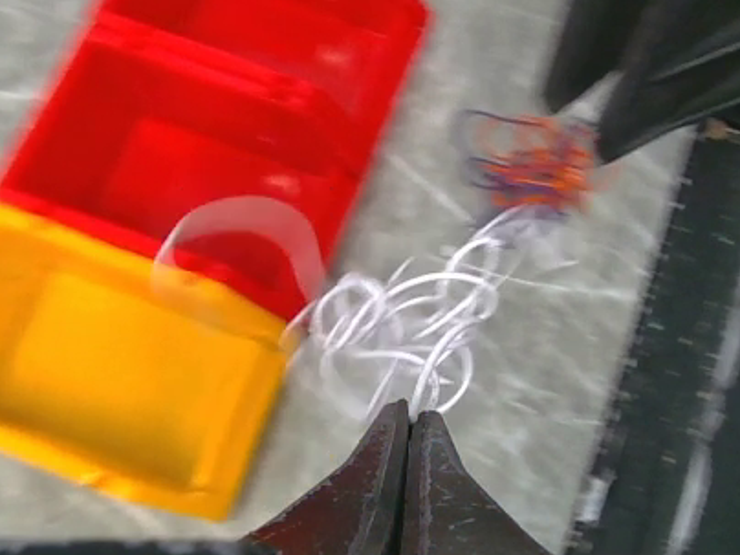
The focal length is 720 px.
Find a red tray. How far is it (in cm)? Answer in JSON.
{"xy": [237, 66], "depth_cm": 41.4}
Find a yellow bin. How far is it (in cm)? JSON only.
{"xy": [46, 350], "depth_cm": 44.5}
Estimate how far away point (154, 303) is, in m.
0.454
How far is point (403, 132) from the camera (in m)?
0.504
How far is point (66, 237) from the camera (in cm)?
38.7
